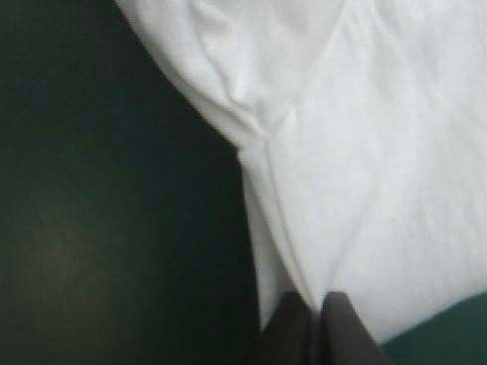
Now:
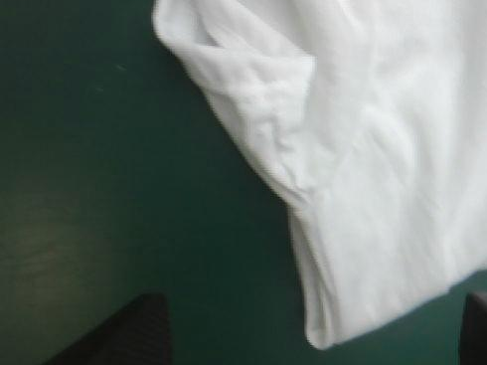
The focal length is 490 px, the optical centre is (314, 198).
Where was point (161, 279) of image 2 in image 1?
out of view
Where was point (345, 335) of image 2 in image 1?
out of view
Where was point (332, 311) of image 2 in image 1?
out of view
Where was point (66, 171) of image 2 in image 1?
out of view
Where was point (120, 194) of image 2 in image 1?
out of view
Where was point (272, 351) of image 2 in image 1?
out of view
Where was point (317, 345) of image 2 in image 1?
out of view
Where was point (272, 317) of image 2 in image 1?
out of view
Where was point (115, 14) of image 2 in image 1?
out of view
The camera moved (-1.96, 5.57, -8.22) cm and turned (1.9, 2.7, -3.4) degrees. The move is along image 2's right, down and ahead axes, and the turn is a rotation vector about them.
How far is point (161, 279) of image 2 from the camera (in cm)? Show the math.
Same point in image 1: out of view, so can't triangulate
Estimated depth ≈ 22.7 cm
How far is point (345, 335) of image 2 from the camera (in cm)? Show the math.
Same point in image 1: out of view, so can't triangulate
Estimated depth ≈ 23.5 cm
